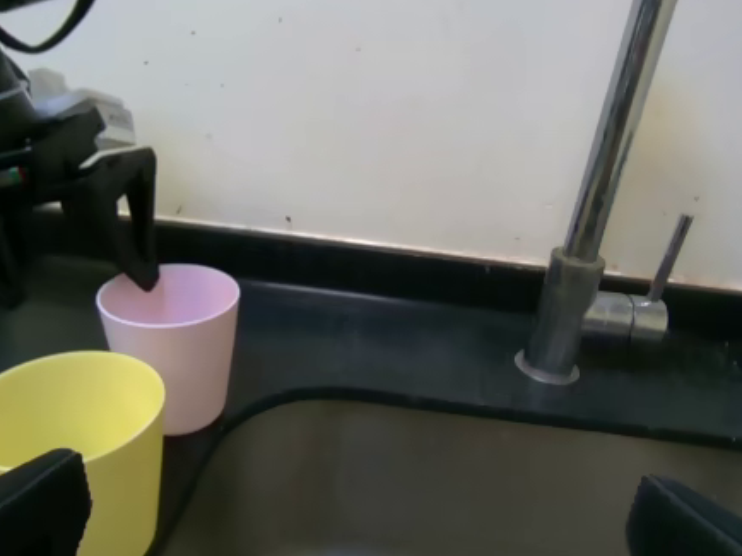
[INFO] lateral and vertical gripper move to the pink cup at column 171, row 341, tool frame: Left 4.2 in, down 3.6 in
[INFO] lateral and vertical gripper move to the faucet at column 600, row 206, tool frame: Right 6.5 in, down 2.1 in
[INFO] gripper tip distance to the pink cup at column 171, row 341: 9.2 in
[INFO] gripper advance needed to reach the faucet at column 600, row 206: 12.2 in
